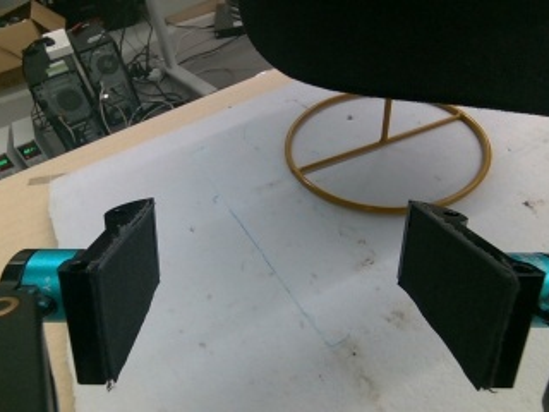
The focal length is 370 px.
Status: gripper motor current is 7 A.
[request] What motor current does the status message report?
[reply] The reported gripper motor current is 7 A.
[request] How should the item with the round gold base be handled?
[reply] Grip it gently and keep it upright so that it doesn't tip or get its metal finish scratched.
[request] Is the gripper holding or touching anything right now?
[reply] No, its jaws are open with nothing between them.
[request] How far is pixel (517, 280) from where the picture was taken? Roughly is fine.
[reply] 70 mm, roughly.
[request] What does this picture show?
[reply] An open gripper with black pads is over a marked white work surface, with a black object and a gold ring-shaped metal base in front of it and electronic equipment in the background.
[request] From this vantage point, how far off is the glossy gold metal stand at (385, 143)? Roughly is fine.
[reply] 324 mm.
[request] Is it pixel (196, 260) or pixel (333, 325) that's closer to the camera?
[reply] The closer one is pixel (333, 325).
